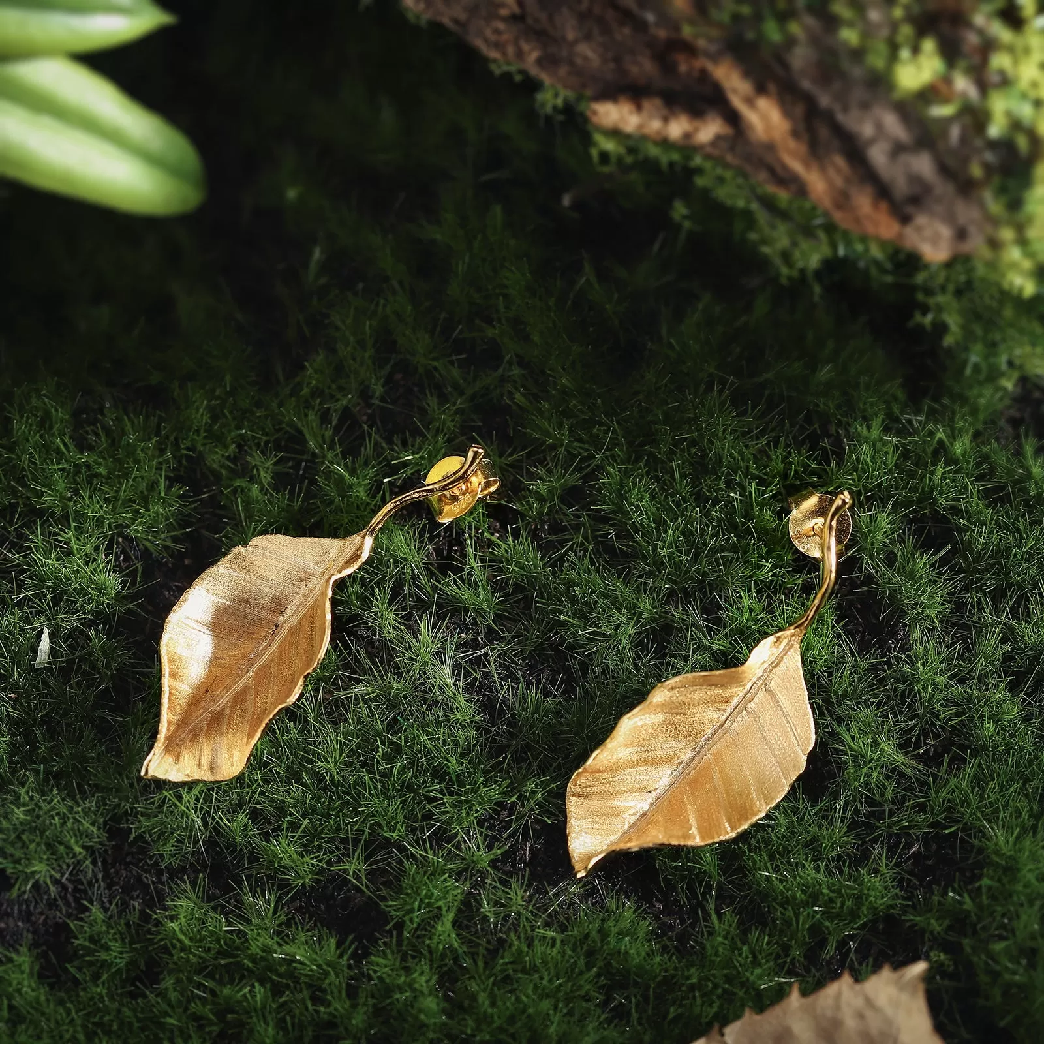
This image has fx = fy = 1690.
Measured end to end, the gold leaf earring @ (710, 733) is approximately 4.1 cm.
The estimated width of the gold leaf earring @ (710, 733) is 1.5 cm.
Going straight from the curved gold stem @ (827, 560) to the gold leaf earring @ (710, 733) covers 2.0 cm.
